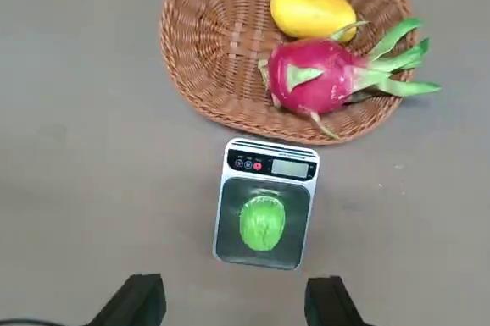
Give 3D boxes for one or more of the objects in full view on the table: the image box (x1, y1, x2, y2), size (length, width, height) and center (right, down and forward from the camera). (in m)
- digital kitchen scale: [214, 138, 320, 269]; [0.199, 0.146, 0.103]; [0.029, 0.073, 0.486] m

